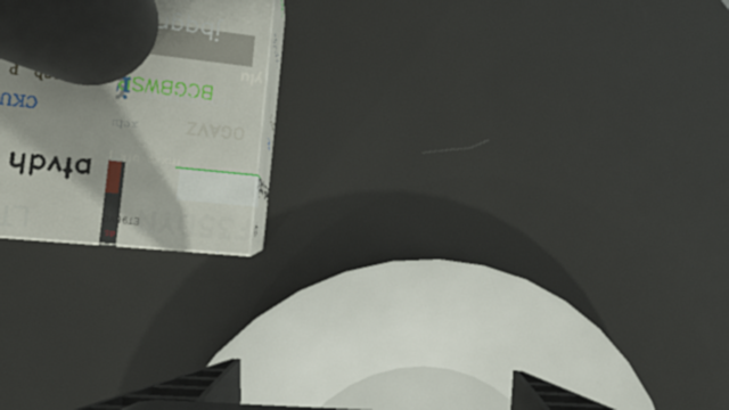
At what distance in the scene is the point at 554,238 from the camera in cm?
26.2

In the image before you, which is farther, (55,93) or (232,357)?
(232,357)

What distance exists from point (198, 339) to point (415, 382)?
0.11m

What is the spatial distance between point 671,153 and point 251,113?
0.24 meters

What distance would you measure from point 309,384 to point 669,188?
0.756ft

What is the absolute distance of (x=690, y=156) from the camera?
276mm

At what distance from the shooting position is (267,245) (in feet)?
0.79

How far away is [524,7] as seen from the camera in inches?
10.50

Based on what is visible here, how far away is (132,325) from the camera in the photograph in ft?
0.76

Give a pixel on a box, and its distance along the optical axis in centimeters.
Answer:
[150, 139], 17.8 centimeters

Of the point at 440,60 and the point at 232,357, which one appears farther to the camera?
the point at 440,60

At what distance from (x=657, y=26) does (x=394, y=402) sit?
262mm

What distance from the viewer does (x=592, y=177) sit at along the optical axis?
267mm

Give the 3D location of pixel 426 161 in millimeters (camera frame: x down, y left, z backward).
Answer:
(-24, -34, -255)

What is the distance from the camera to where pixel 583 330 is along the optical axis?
0.24 m

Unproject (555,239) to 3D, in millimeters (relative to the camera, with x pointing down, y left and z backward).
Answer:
(19, -106, -262)

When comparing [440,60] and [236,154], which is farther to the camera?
[440,60]

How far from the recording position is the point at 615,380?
24.2 centimetres
